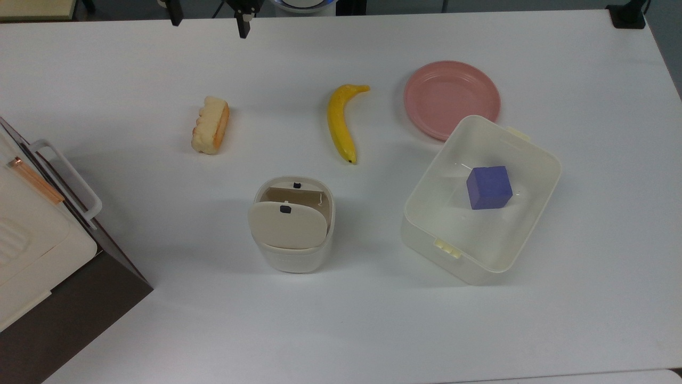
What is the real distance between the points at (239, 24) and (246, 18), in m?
0.01
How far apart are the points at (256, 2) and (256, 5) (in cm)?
0.4
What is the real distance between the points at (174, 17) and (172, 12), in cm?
0.9
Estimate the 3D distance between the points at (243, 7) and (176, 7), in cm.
10.1
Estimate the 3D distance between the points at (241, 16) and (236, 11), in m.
0.01
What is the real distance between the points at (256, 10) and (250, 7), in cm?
0.7
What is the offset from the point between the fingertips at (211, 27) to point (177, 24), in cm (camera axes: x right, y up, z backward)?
-4.4, 0.3, 0.2
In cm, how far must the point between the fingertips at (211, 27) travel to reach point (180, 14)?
4.4
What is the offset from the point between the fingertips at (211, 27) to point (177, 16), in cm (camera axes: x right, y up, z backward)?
-4.2, 1.3, 0.5
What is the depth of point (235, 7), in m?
0.57
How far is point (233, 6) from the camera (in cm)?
56.9
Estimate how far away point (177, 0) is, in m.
0.61
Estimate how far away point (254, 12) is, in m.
0.57
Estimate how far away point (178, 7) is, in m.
0.61
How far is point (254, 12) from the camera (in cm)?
57.0
